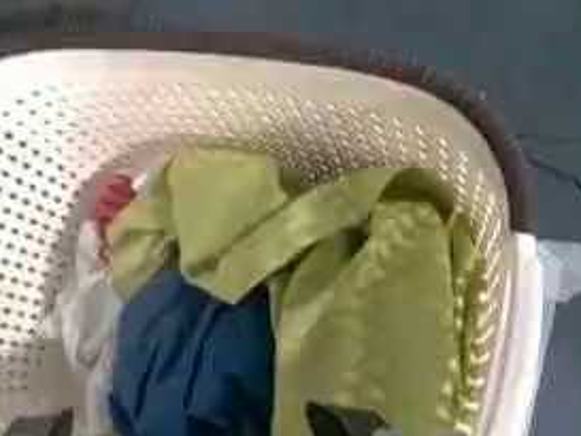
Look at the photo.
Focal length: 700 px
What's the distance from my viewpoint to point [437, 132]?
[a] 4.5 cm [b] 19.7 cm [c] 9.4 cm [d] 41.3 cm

d

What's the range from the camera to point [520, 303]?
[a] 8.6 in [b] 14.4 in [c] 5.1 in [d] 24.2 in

b

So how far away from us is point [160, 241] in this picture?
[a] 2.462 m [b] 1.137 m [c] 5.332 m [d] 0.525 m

d

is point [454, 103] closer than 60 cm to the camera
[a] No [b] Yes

b

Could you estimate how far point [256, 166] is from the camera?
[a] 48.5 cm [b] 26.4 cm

a

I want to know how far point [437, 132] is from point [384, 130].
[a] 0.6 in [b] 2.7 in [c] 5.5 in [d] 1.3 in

d

